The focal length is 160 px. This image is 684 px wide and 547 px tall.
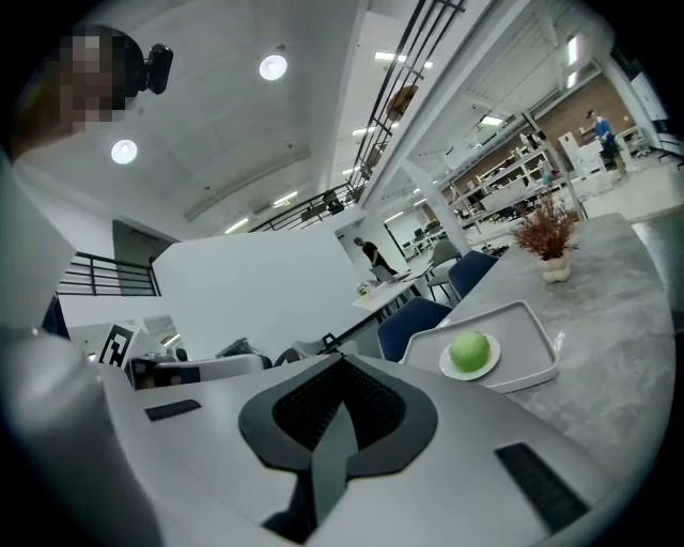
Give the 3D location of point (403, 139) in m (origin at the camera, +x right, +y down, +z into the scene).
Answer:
(1.122, -2.526, 2.312)

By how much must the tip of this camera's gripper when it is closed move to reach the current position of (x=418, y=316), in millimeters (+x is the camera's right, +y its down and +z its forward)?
(349, 124, 566)

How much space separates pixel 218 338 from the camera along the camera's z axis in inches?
94.95

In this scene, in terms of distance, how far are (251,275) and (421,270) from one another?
2.728 m

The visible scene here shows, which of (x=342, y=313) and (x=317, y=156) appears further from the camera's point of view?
(x=317, y=156)

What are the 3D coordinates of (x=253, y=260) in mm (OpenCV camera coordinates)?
(-1638, -320, 2770)

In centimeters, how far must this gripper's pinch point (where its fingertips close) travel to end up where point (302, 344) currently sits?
156.5

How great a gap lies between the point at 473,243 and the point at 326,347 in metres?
3.081

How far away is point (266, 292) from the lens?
275.2cm

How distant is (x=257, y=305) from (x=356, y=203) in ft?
14.027

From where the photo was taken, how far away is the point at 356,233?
546.9cm

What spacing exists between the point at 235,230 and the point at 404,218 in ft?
22.628

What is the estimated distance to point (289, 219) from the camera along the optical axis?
4.752m

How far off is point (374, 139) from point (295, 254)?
131.10 inches

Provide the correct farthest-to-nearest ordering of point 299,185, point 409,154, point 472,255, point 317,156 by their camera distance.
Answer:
point 299,185 → point 317,156 → point 409,154 → point 472,255

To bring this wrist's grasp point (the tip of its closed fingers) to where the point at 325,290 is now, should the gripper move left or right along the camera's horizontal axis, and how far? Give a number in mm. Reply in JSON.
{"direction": "left", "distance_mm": 309}

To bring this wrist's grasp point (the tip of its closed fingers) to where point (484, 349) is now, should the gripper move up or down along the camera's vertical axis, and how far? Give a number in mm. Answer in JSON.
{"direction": "down", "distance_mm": 106}

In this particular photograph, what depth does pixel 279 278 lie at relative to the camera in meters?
2.845

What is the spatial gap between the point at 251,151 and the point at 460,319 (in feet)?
19.304

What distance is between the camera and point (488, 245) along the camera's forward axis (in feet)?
8.474

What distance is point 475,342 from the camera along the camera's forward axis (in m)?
0.284

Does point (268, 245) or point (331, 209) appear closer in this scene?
point (268, 245)

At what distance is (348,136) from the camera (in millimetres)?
4453

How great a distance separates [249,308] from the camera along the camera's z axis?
263.5cm

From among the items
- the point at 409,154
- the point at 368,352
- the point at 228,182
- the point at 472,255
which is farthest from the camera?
the point at 228,182

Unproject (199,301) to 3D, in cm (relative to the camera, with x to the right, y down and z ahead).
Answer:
(-265.8, 45.6, 241.0)
